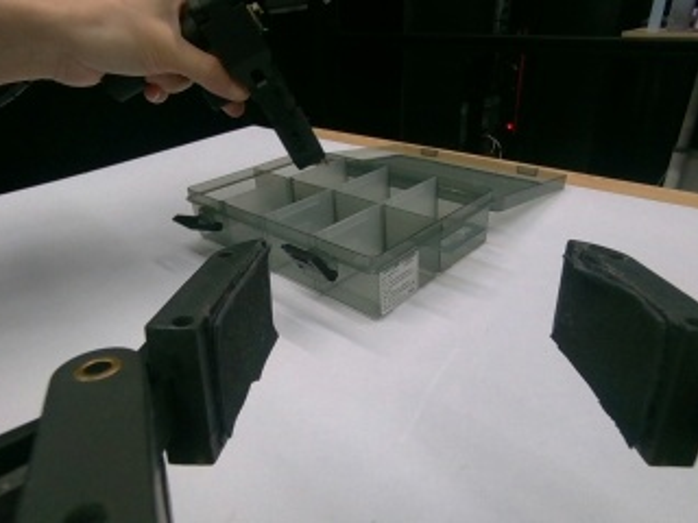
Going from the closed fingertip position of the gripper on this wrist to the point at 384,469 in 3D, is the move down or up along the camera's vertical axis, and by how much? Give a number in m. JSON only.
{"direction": "down", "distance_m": 0.076}

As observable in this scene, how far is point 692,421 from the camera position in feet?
0.237

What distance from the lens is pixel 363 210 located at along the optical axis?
0.308 meters

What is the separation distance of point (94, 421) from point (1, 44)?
1.036 feet

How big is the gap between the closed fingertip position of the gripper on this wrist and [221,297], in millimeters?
48

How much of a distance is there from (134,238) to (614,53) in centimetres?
106.9

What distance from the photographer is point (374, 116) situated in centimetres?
151.3

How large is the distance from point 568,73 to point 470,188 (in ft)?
5.006

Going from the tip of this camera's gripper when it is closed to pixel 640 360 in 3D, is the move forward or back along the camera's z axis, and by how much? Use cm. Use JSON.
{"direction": "back", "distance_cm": 3.5}

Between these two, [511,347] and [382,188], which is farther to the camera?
[382,188]

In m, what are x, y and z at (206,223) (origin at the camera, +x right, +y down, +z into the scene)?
(-0.101, -0.027, 0.342)

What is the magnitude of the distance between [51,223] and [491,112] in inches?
74.33

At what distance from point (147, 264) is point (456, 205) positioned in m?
0.234

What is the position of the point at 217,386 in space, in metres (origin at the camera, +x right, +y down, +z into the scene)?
(-0.021, 0.020, 0.076)

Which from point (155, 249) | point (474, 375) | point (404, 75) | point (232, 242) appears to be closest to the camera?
point (474, 375)

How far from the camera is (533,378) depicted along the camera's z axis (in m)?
0.223

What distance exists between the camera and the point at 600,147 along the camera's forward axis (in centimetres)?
160.9

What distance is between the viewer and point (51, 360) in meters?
0.266

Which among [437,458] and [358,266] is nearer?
[437,458]

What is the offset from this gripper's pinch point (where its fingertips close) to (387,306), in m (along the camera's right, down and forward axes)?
(0.007, 0.019, 0.161)

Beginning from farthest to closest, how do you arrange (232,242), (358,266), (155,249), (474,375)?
(155,249) → (232,242) → (358,266) → (474,375)

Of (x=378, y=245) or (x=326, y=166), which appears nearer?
(x=378, y=245)

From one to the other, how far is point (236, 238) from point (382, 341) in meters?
0.145

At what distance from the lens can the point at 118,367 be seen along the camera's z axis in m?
0.069

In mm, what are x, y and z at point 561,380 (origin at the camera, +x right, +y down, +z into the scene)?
(101, 57, 220)

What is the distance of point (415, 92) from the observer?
5.087 feet

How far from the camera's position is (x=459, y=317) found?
0.888ft
